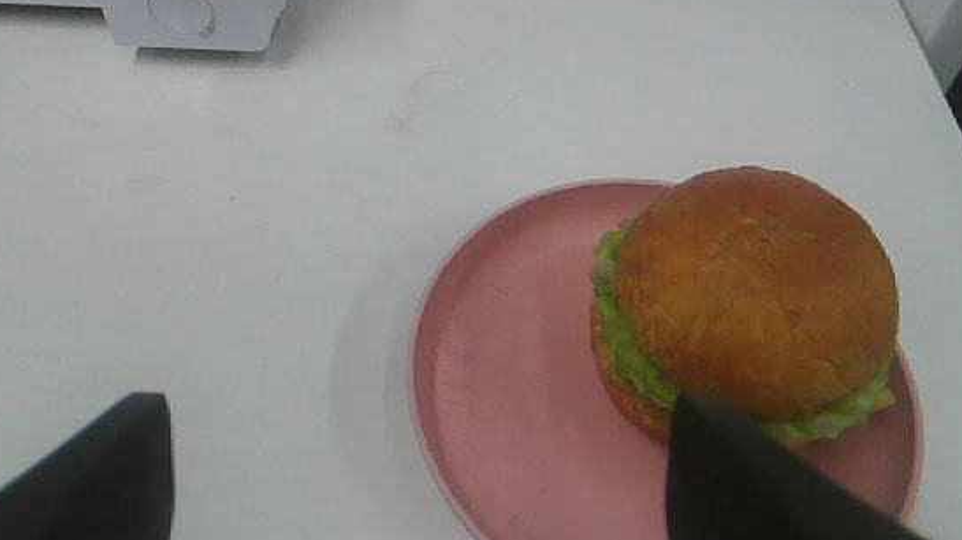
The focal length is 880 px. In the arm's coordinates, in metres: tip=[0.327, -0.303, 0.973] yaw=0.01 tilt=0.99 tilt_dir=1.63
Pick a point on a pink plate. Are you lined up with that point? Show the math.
Pink plate: pixel (514, 417)
Going straight down, the gripper lands: below the picture
Error right in the picture ≈ 0.029 m
Error up in the picture ≈ 0.106 m
Picture right, in the arm's axes = (cos(yaw), sin(yaw)) = (cos(0.01), sin(0.01)) = (1.000, 0.010)
Picture up, in the arm's axes = (-sin(yaw), cos(yaw)) = (-0.010, 1.000)
Move = error right × picture right + error up × picture up = 0.029 × (1.000, 0.010) + 0.106 × (-0.010, 1.000) = (0.028, 0.106) m
New position = tip + move = (0.327, -0.303) + (0.028, 0.106) = (0.355, -0.197) m
Length of the move = √(0.028² + 0.106²) = 0.110 m
Lined up (within 0.02 m)? 0.110 ≥ 0.02, so no
